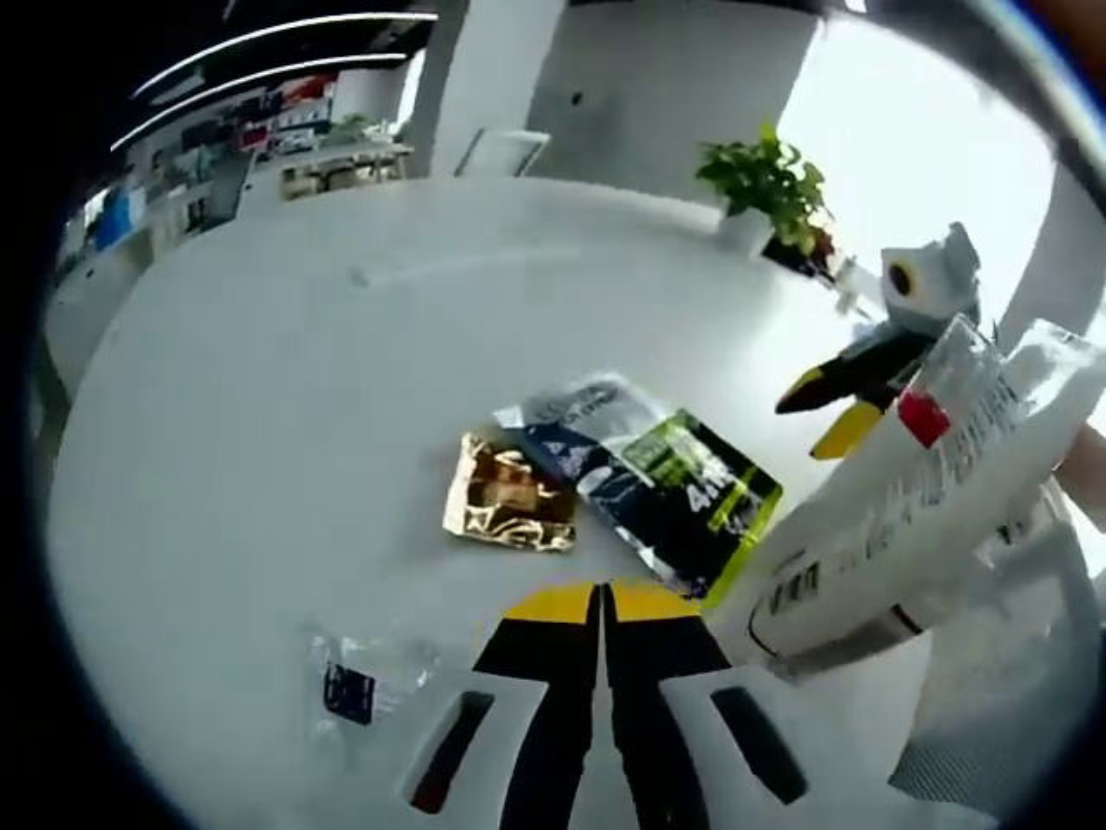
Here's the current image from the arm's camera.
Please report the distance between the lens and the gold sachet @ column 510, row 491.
17.7 centimetres
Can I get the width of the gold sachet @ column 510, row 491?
6.3 centimetres
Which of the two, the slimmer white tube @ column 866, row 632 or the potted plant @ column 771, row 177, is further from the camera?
The potted plant
